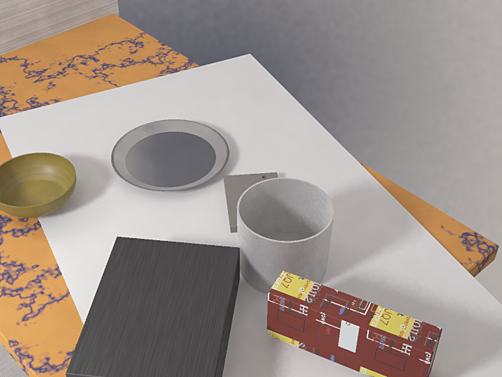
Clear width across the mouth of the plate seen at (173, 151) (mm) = 152 mm
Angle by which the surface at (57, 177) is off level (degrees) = 41°
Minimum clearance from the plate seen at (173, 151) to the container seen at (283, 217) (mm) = 111 mm
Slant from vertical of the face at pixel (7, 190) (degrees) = 50°
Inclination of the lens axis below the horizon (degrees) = 40°
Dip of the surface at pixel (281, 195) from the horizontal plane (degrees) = 89°
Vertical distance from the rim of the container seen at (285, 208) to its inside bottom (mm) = 82 mm
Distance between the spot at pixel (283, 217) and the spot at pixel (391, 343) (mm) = 231 mm
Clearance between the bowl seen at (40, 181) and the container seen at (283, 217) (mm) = 220 mm
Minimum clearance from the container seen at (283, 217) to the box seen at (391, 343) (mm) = 20 mm
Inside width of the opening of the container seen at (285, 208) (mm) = 100 mm
